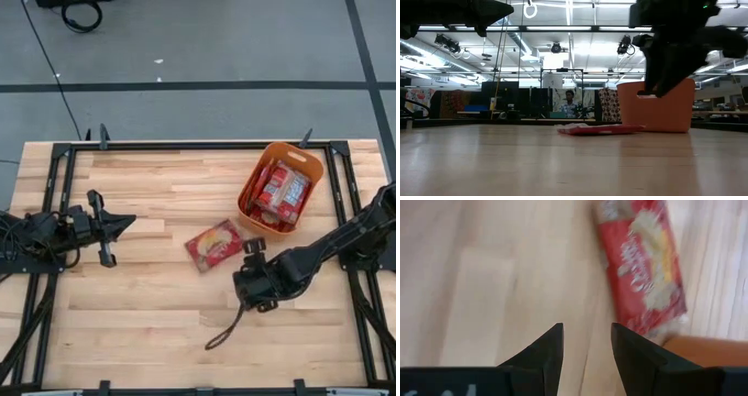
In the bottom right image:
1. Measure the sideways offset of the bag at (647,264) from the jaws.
7.3 cm right or so.
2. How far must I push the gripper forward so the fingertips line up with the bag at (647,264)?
About 10.4 cm.
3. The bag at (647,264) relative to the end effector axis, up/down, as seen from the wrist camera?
Go 2.2 cm up.
